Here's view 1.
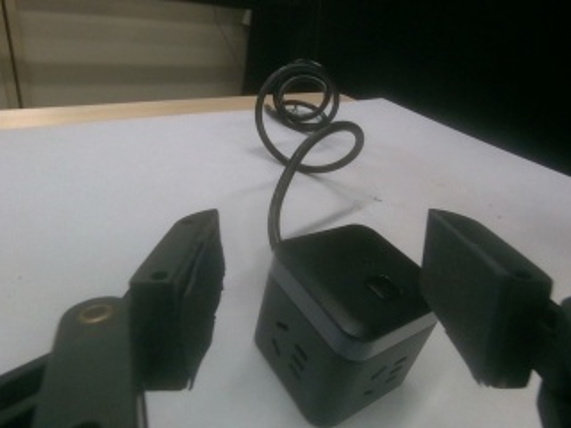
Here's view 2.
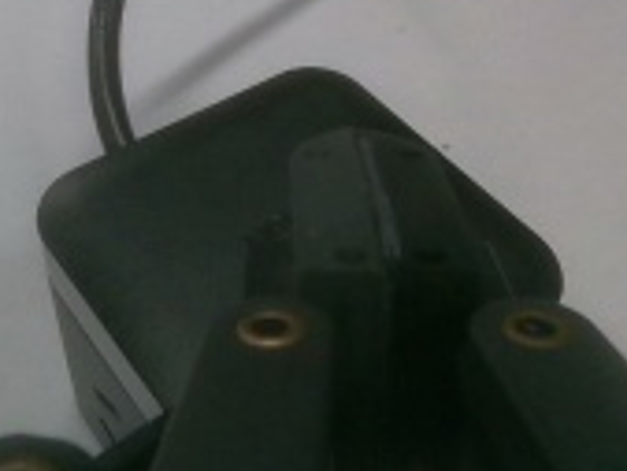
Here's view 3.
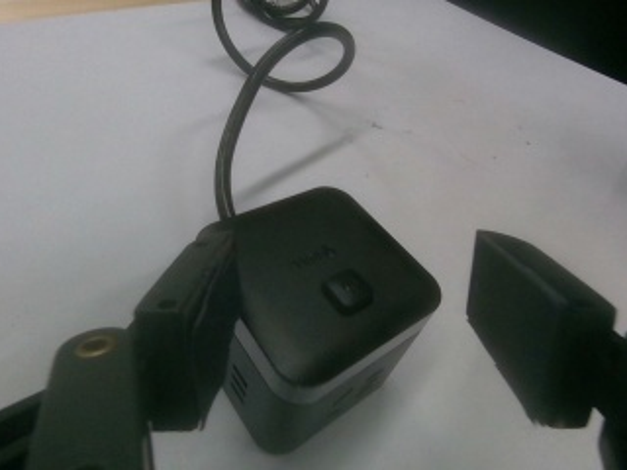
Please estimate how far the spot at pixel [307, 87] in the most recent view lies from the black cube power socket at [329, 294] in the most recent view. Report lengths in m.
0.216 m
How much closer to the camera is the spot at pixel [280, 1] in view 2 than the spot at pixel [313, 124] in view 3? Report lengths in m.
0.044 m
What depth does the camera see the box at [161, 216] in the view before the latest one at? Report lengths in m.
0.113 m
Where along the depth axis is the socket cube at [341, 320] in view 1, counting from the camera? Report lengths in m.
0.135 m
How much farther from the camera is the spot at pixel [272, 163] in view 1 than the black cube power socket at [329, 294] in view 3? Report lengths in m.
0.251 m
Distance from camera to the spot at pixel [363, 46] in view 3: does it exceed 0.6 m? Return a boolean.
False
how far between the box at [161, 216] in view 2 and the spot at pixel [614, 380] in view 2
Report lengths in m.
0.066 m
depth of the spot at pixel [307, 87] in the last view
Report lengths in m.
0.297 m
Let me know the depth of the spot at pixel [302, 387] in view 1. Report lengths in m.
0.159 m
